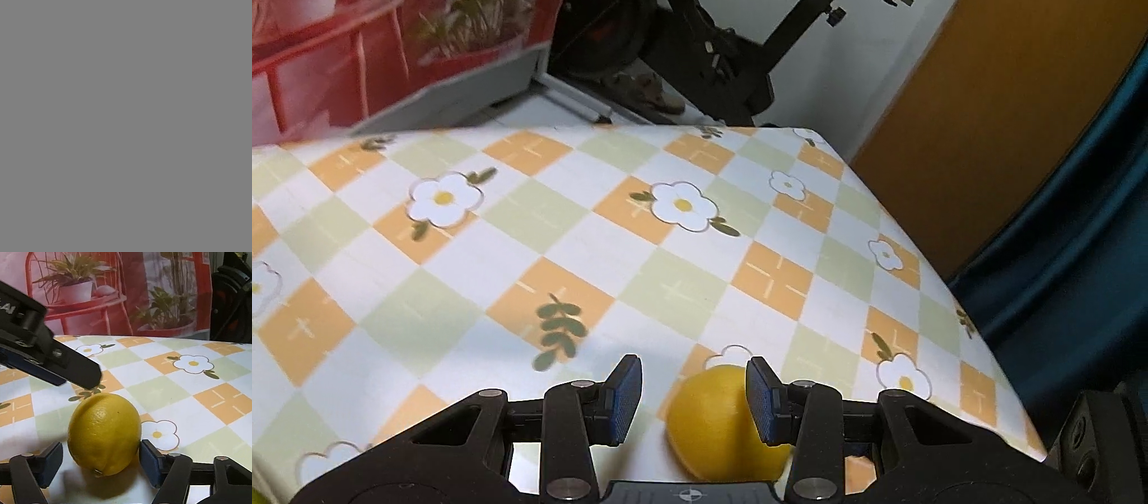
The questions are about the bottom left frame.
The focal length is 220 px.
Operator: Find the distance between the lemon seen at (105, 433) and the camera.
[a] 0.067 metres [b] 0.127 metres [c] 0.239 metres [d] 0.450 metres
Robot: [b]
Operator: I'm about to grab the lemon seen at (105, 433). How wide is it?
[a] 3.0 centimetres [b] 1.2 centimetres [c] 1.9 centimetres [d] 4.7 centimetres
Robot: [d]
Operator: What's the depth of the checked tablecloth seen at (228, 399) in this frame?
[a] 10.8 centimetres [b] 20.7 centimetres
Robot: [b]
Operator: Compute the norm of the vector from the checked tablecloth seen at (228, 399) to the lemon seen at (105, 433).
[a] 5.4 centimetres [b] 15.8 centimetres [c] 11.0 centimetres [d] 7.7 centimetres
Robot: [b]
